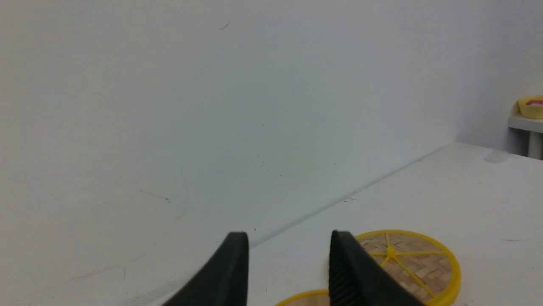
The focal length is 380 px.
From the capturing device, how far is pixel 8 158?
572mm

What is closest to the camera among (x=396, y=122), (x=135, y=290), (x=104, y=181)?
(x=104, y=181)

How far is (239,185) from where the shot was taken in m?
0.796

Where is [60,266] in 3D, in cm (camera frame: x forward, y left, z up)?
(65.6, 36.5, -18.6)

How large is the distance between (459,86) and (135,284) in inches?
37.40

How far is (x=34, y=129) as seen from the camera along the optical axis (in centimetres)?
57.8

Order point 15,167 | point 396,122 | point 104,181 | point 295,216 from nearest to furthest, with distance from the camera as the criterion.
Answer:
point 15,167 → point 104,181 → point 295,216 → point 396,122

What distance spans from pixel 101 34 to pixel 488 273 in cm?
73.6

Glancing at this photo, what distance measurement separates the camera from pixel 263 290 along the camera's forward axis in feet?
2.345

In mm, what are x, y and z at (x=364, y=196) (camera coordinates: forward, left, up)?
(947, -224, -96)

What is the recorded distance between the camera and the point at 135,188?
2.248ft

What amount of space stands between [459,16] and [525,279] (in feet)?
2.167

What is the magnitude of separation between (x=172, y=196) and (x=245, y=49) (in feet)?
1.017

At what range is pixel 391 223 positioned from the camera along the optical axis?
32.55 inches

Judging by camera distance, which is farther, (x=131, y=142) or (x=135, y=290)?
(x=135, y=290)

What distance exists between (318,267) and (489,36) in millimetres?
812

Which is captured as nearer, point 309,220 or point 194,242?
point 194,242

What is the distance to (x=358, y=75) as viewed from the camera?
874mm

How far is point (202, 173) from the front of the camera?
0.745 meters

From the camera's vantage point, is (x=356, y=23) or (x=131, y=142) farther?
(x=356, y=23)

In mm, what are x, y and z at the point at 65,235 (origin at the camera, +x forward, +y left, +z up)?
(647, 349, -130)

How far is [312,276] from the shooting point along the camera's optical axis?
72.6cm

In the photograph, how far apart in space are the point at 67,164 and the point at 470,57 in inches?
39.54
